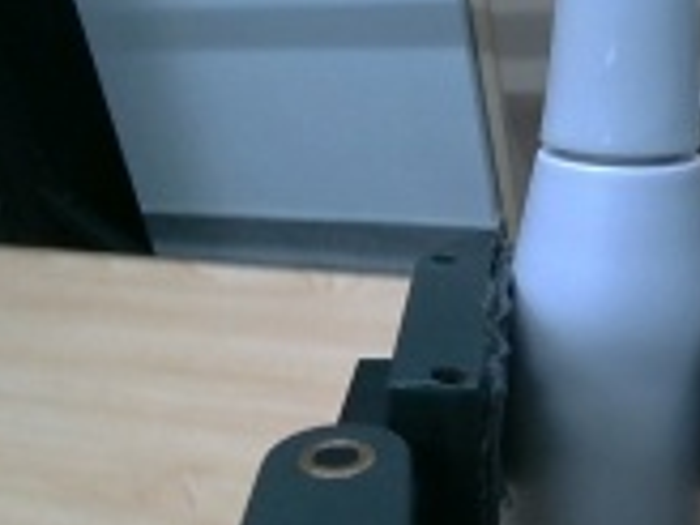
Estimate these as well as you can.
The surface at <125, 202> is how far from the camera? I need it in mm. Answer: 1677 mm
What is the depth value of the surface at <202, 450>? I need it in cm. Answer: 46.4 cm
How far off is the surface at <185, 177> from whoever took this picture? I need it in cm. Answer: 183.8 cm
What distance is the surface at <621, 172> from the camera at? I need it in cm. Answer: 8.5 cm
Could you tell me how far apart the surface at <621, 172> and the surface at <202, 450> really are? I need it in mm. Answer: 403 mm
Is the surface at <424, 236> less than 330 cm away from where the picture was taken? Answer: yes
